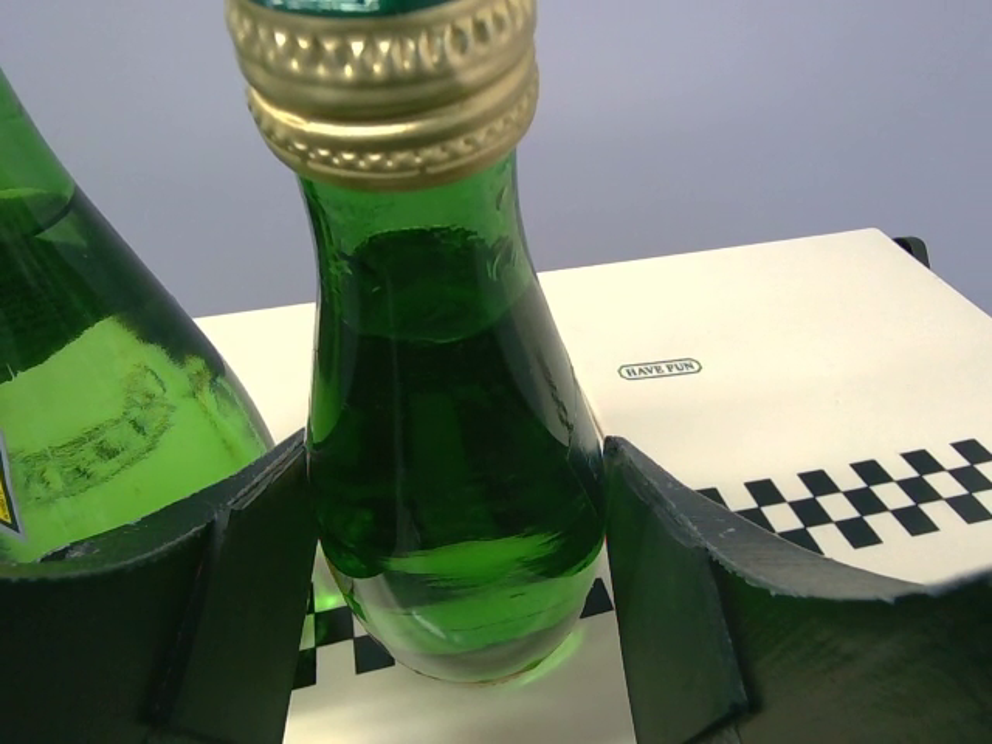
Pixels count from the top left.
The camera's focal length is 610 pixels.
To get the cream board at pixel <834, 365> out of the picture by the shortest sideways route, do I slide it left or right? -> right
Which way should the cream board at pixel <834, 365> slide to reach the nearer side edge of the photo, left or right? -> right
